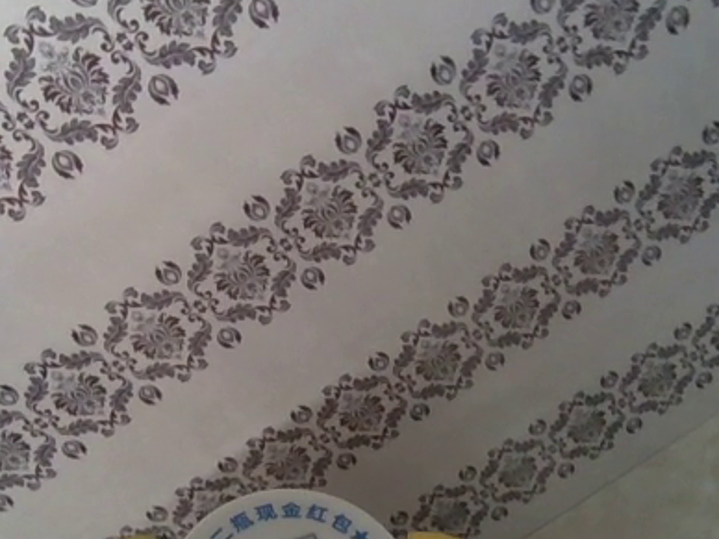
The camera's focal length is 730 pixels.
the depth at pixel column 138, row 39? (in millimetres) Its depth is about 333 millimetres.
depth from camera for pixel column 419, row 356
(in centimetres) Depth: 46.9 centimetres.
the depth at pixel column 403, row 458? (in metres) The depth is 0.507 metres.
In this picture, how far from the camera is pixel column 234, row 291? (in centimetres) 40.9 centimetres.
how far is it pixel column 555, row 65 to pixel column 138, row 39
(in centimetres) Somewhere around 21.9 centimetres.
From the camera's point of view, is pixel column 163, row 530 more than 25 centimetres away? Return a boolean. True
